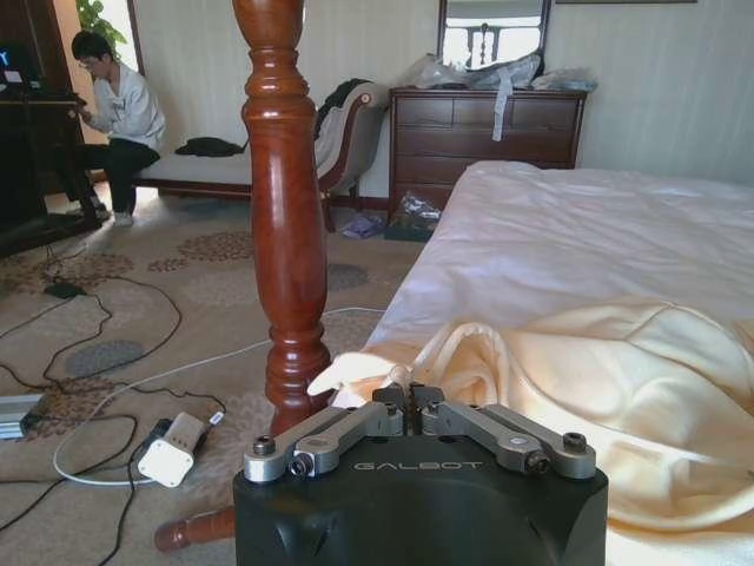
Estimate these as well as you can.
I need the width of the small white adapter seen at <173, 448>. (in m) 0.095 meters
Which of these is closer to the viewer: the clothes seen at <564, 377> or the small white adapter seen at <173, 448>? The clothes
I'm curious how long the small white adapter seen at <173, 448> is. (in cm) 17.4 centimeters
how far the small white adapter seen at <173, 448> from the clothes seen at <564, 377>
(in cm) 101.1 centimeters
